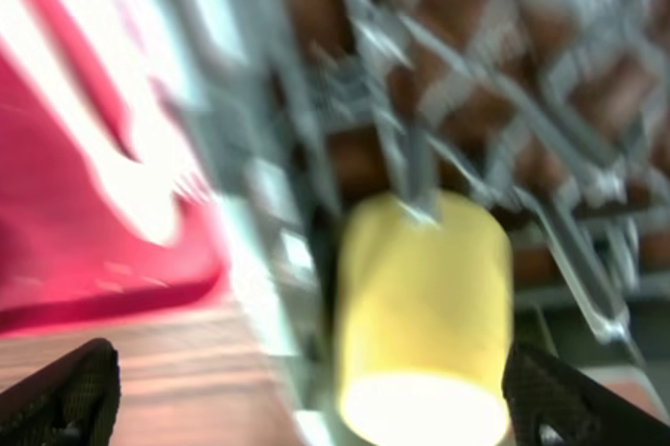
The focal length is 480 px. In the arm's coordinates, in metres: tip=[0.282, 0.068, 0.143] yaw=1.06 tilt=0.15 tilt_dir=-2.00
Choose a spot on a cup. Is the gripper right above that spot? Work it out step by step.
Cup: at (424, 314)
Going straight down, the gripper lands at: (359, 126)
Offset right in the picture ≈ 0.031 m
Offset up in the picture ≈ -0.045 m
Picture right, in the arm's axes = (cos(yaw), sin(yaw)) = (cos(1.06), sin(1.06)) = (0.489, 0.872)
Picture up, in the arm's axes = (-sin(yaw), cos(yaw)) = (-0.872, 0.489)
Move = offset right × picture right + offset up × picture up = 0.031 × (0.489, 0.872) + (-0.045) × (-0.872, 0.489) = (0.054, 0.005) m
Target = tip + move = (0.282, 0.068) + (0.054, 0.005) = (0.336, 0.073) m
Length of the move = √(0.054² + 0.005²) = 0.054 m
Lined up (within 0.02 m)? 0.054 ≥ 0.02, so no
